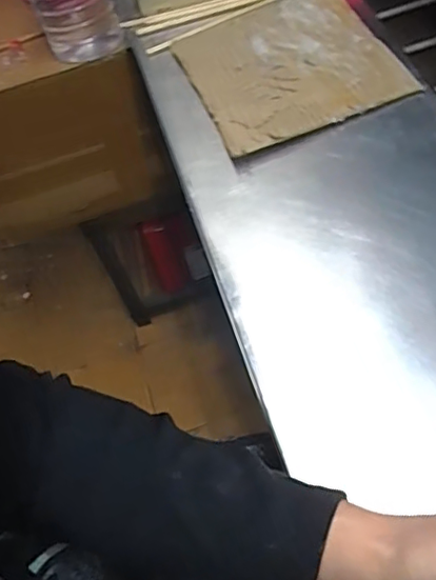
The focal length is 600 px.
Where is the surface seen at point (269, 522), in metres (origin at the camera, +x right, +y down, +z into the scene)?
(0.023, 0.101, 0.278)

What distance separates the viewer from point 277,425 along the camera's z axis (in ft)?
1.289

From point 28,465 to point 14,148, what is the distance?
60.6 centimetres

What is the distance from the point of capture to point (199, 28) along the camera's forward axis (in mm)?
600

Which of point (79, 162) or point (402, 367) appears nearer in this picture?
point (402, 367)

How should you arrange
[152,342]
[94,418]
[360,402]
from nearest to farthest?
[94,418] → [360,402] → [152,342]

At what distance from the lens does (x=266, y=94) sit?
0.529 m

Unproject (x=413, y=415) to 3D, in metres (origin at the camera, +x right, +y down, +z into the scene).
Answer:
(0.120, 0.076, 0.377)

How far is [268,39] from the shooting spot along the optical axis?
1.861 ft

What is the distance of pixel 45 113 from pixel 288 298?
1.646 ft

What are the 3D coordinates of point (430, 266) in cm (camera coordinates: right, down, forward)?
(15.2, -1.7, 42.7)

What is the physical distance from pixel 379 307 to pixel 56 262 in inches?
49.19

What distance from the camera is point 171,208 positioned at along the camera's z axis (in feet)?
3.476

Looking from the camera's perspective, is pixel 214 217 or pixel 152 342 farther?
pixel 152 342

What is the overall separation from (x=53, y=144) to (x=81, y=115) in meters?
0.065

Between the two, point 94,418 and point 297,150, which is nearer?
point 94,418

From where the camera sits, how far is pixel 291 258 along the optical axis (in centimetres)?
44.9

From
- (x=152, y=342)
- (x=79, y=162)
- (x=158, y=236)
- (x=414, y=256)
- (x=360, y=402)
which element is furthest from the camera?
(x=152, y=342)

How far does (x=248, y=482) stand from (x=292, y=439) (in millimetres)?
96

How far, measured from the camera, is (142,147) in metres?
0.882

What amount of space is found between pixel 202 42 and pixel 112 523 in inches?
17.66

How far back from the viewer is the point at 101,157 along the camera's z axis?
2.885ft

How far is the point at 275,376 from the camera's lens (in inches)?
16.04
